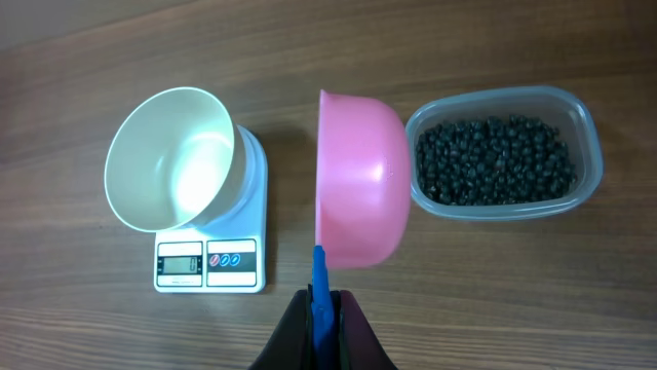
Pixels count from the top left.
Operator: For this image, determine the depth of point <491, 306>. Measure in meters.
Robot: 0.331 m.
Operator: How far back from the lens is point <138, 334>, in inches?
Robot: 16.9 in.
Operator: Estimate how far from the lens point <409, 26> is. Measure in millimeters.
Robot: 441 mm.
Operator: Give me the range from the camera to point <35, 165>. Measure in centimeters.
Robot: 56.8 cm.
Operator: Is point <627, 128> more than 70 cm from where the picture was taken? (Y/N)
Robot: N.
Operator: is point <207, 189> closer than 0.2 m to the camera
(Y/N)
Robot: N.
